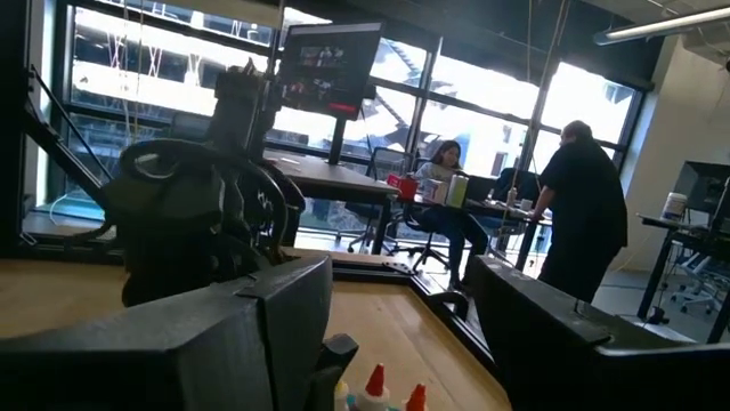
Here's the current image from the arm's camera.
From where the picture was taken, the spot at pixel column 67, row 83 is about 3.06 meters away.
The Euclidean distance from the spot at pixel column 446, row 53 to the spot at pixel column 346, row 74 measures 2.83 meters.
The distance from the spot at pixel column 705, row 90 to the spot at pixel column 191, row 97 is 5.69 meters.
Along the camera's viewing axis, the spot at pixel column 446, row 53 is 3.69 meters out.
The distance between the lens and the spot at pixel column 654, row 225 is 2.84 meters.
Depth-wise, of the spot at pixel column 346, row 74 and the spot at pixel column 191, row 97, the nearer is the spot at pixel column 346, row 74.
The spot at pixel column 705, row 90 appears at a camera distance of 4.35 meters.
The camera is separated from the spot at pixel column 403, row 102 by 3.71 meters.
